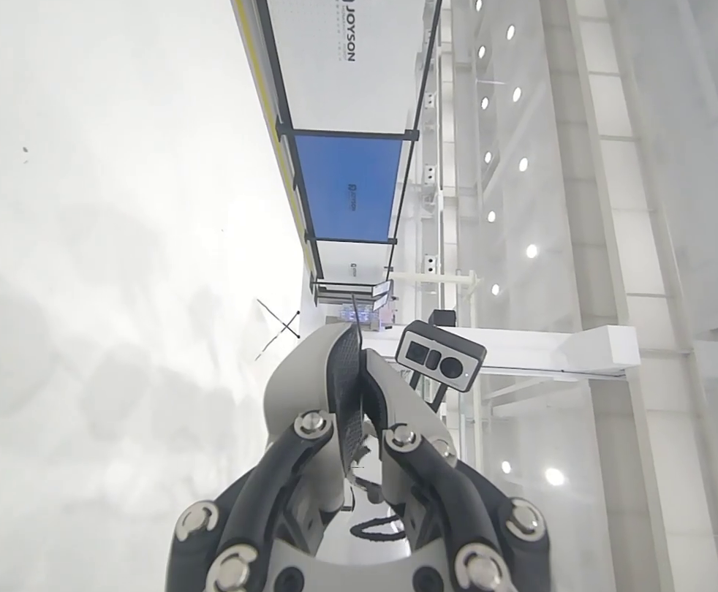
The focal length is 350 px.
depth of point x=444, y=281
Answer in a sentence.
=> The depth of point x=444, y=281 is 5.58 metres.
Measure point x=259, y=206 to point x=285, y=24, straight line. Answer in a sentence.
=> The 3D distance between point x=259, y=206 and point x=285, y=24 comes to 2.07 metres.
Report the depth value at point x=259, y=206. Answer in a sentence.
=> From the look of it, point x=259, y=206 is 0.47 metres from the camera.
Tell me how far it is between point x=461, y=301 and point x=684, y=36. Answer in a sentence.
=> In the real scene, point x=461, y=301 and point x=684, y=36 are separated by 3.80 metres, point to point.
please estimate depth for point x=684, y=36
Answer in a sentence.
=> Point x=684, y=36 has a depth from the camera of 3.54 metres.
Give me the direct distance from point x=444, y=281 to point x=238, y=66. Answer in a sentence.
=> Between point x=444, y=281 and point x=238, y=66, the distance is 5.41 metres.
